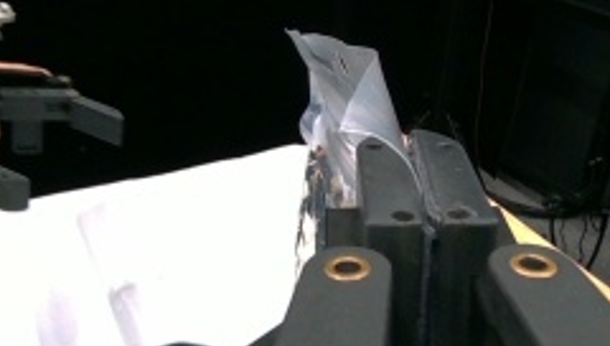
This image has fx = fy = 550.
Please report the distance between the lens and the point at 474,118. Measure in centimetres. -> That's 167.0 centimetres.
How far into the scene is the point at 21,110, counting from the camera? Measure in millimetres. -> The depth is 395 millimetres.
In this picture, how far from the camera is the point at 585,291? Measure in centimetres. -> It's about 6.3 centimetres away.
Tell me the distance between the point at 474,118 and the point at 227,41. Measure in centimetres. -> Approximately 78.9 centimetres.
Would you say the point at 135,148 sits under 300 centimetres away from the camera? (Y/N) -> Y
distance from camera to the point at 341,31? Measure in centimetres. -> Depth: 152.0 centimetres.
